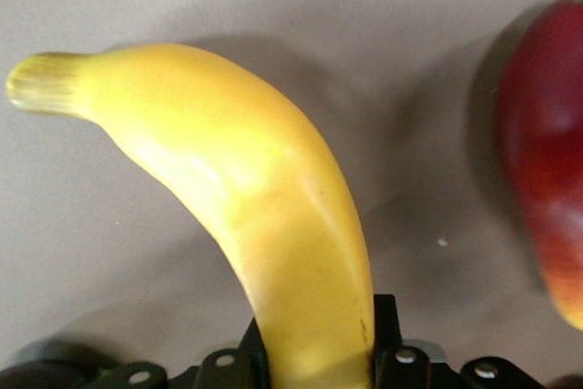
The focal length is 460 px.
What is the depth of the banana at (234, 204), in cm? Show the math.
Physical size ≈ 11.1 cm
Edge pixels: (111, 50), (370, 375)
Size in pixels = √((370 - 111)² + (375 - 50)²) = 416 px
Depth = focal length × physical size / size in pixels = 460 × 11.1 / 416 = 12.3 cm
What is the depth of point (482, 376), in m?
0.106
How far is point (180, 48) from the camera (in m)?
0.123
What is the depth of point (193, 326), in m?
0.197
